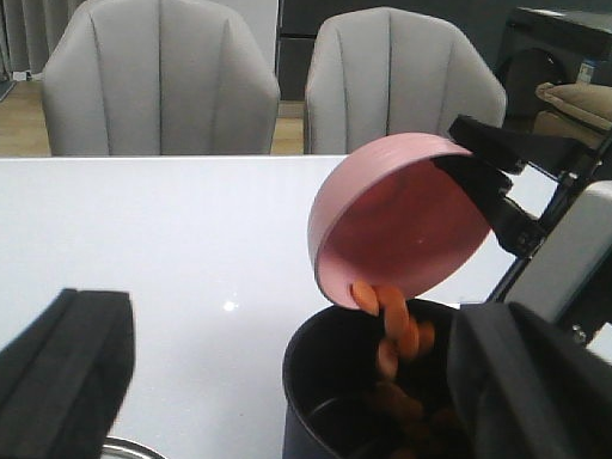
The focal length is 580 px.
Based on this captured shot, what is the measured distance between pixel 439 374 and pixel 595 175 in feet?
0.667

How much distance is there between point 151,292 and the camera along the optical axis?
0.560 metres

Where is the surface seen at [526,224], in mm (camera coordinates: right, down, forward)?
(114, -3, 307)

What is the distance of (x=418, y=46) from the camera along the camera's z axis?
4.392 ft

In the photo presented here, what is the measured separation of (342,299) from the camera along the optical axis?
0.388 m

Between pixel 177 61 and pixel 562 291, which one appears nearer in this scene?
pixel 562 291

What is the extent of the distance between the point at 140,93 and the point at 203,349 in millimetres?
883

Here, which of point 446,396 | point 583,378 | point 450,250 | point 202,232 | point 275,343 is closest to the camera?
point 583,378

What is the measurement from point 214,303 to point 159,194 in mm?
244

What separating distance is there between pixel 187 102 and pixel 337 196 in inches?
39.60

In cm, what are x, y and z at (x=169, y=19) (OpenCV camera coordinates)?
(-29.6, -45.3, 124.4)

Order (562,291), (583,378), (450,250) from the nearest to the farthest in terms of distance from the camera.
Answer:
(583,378) → (562,291) → (450,250)

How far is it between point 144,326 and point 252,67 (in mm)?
819

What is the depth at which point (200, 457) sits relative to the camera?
40.2 centimetres

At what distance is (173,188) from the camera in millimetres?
765

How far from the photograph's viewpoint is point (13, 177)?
750mm

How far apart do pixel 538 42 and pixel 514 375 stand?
226.8 cm

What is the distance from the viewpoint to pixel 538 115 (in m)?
1.820

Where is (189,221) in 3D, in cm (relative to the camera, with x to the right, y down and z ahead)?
(-13.8, -0.9, 68.9)

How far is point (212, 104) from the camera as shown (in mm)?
1261

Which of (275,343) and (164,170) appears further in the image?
(164,170)

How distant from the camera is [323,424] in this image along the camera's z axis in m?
0.432

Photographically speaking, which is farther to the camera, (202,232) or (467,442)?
(202,232)
